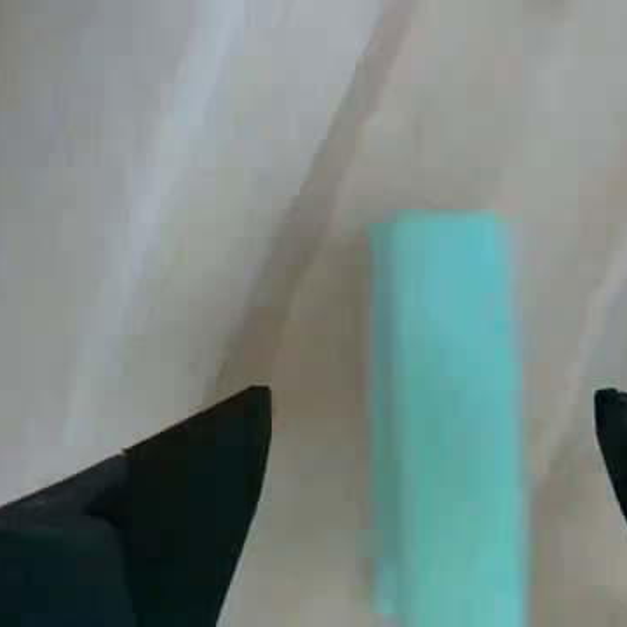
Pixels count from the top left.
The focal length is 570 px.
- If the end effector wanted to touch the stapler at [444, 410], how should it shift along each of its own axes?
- Right by 0.7 centimeters; down by 2.7 centimeters; forward by 5.2 centimeters.
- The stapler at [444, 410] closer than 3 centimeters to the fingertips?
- No.
